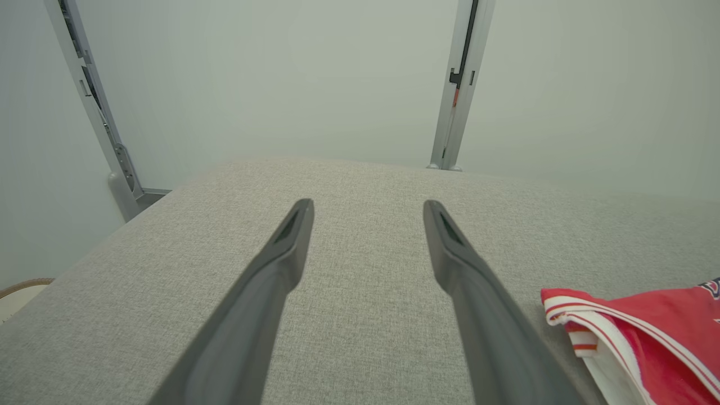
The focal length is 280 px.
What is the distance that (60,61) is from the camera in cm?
52.3

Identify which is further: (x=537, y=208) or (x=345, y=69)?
(x=345, y=69)

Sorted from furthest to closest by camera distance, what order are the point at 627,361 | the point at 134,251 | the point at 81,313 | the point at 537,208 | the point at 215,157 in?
the point at 215,157 → the point at 537,208 → the point at 134,251 → the point at 81,313 → the point at 627,361

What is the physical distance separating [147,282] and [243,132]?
2.164 feet

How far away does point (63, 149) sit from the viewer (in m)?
0.55

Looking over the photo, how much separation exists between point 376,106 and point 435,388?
0.69 m

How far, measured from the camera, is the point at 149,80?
0.77 m

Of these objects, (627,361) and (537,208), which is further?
(537,208)

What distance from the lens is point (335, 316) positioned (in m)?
0.23

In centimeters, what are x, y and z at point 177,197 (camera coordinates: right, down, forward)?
(-26.7, 0.8, 39.3)

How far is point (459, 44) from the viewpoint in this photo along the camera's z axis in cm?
66.9

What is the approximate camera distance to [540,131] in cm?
74.9

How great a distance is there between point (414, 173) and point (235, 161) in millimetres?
320

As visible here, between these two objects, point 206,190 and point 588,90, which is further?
point 588,90

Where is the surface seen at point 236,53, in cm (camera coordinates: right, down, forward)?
(-33.2, -36.9, 72.3)

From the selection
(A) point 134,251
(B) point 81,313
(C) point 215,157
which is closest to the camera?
(B) point 81,313

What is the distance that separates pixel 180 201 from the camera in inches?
14.90

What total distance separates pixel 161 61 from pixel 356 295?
875 millimetres

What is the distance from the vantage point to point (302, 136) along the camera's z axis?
82.4 centimetres

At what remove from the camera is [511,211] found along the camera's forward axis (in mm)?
365

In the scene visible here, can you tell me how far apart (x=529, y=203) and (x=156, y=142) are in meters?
1.04

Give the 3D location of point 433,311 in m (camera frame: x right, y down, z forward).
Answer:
(0.062, 0.102, 0.231)

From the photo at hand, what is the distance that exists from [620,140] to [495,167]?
13.05 inches
